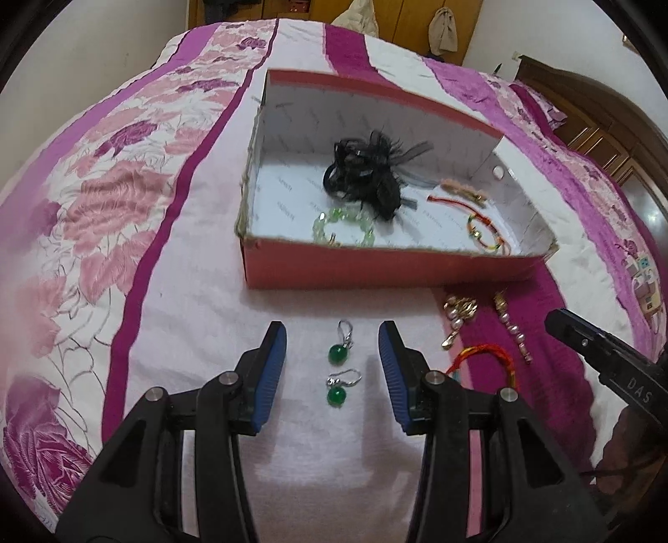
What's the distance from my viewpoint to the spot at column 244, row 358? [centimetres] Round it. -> 9 centimetres
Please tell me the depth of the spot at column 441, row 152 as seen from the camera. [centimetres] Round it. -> 26 centimetres
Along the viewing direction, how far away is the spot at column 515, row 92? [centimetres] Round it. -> 95 centimetres
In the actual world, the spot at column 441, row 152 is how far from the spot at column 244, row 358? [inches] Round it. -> 11 inches
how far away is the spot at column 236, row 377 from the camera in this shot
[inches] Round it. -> 3 inches
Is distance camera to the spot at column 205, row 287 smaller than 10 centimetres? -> No
